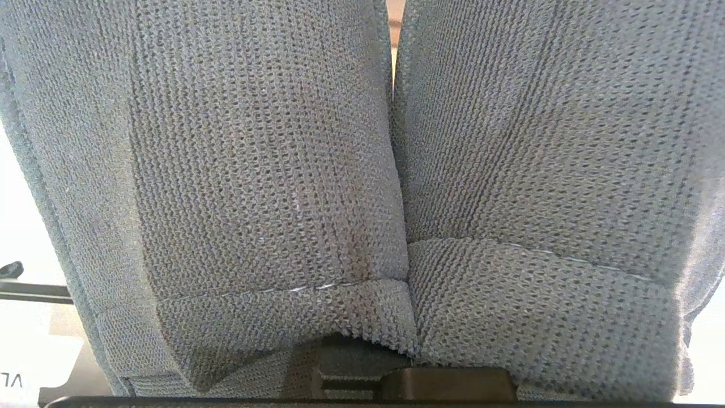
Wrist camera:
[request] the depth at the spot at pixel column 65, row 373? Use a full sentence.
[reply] The estimated depth of the spot at pixel column 65, row 373 from the camera is 33.1 cm.
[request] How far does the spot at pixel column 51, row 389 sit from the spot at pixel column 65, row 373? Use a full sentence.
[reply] The estimated distance from the spot at pixel column 51, row 389 to the spot at pixel column 65, row 373 is 1.8 cm.
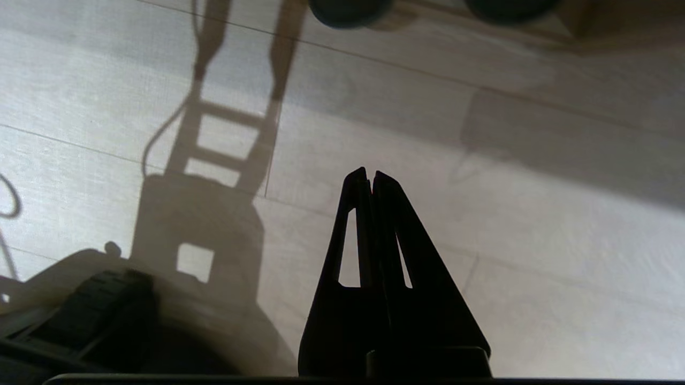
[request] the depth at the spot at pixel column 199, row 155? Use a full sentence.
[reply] The estimated depth of the spot at pixel column 199, row 155 from the camera is 44.2 cm.
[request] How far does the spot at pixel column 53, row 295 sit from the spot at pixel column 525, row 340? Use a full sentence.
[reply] The estimated distance from the spot at pixel column 53, row 295 to the spot at pixel column 525, row 340 is 72.5 cm.
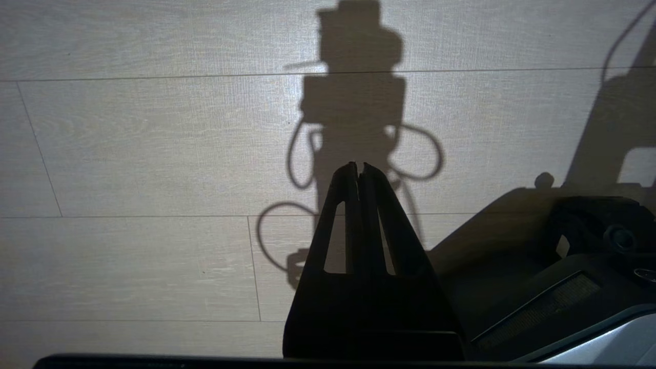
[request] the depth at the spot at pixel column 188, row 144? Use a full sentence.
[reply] The estimated depth of the spot at pixel column 188, row 144 from the camera is 45.2 cm.
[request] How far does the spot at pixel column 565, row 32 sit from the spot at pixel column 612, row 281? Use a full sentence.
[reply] The estimated distance from the spot at pixel column 565, row 32 to the spot at pixel column 612, row 281 is 29.5 cm.
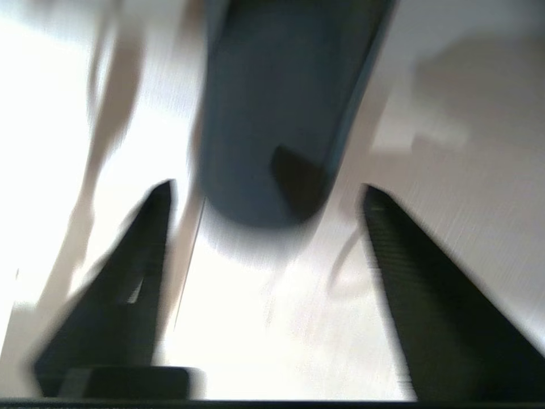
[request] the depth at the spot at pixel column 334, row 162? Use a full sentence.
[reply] The estimated depth of the spot at pixel column 334, row 162 from the camera is 27.1 cm.
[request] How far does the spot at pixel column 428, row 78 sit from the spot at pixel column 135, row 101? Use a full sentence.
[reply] The estimated distance from the spot at pixel column 428, row 78 to the spot at pixel column 135, row 101 is 21.9 cm.
